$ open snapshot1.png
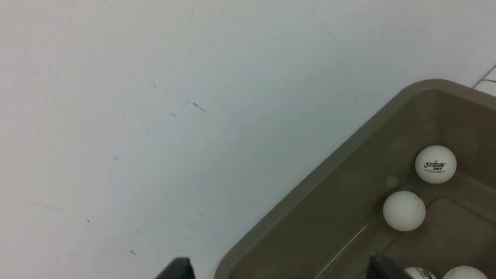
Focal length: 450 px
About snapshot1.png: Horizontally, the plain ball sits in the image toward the right.
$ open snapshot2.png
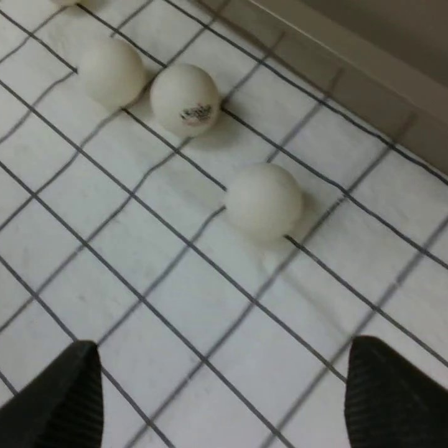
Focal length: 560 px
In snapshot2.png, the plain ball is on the left.
